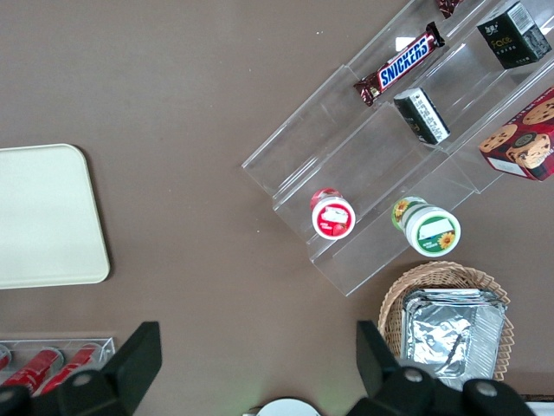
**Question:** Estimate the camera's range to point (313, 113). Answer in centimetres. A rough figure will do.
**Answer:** 56 cm.

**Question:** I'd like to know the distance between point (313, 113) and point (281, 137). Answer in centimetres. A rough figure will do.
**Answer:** 7 cm.

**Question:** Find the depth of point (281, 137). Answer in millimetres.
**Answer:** 573 mm.

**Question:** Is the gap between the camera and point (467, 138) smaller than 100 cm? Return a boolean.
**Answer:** True

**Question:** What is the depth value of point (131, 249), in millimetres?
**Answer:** 638 mm.

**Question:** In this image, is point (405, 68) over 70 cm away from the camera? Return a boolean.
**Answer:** False

